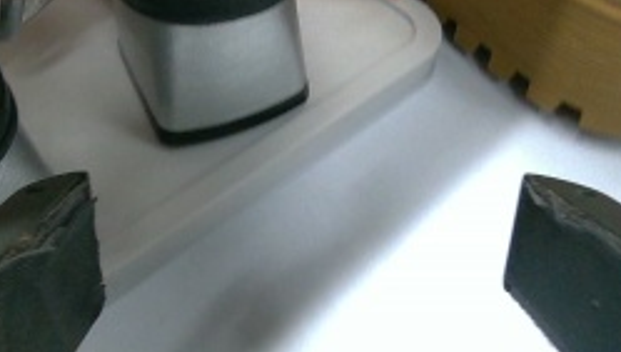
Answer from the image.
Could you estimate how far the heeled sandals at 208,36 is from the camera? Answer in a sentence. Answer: The heeled sandals at 208,36 has a depth from the camera of 13.6 cm.
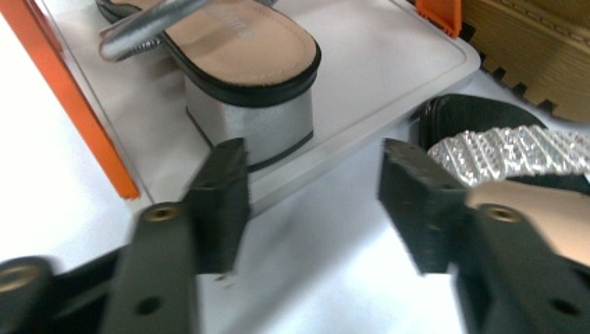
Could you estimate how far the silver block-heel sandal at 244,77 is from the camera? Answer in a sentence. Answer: The silver block-heel sandal at 244,77 has a depth from the camera of 10.6 cm.
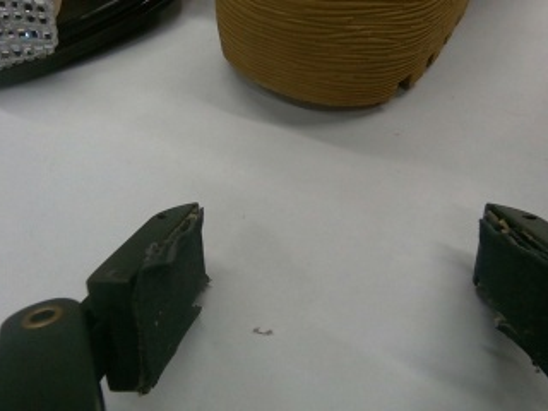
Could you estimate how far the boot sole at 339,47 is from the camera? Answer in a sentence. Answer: The boot sole at 339,47 has a depth from the camera of 11.5 cm.
